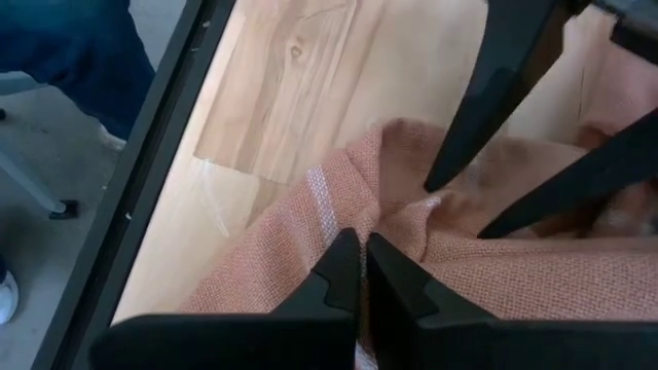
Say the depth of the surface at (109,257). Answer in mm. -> 132
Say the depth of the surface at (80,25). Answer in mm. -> 429
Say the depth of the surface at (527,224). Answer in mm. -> 107
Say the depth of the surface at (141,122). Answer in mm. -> 141
